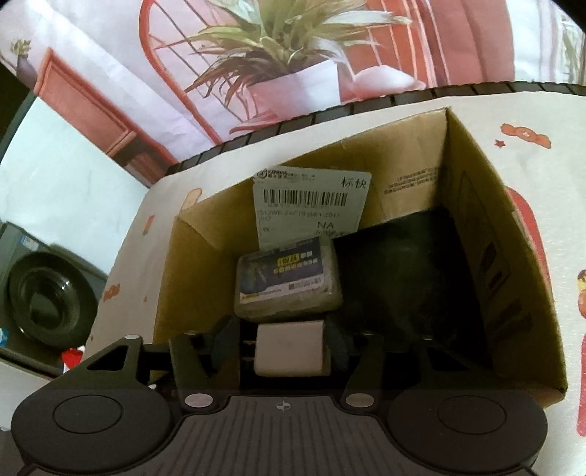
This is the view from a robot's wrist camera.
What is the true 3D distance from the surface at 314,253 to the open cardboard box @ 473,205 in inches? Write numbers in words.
Four inches.
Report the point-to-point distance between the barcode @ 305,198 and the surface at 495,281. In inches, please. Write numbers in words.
Five inches.
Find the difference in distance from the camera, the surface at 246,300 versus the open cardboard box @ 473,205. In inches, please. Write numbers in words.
Three inches.
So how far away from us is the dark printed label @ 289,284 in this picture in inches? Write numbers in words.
Eight inches.
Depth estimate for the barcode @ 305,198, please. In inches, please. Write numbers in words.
Seven inches.
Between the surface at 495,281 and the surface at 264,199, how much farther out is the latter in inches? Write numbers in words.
Three inches.
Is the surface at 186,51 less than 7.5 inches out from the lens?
No.
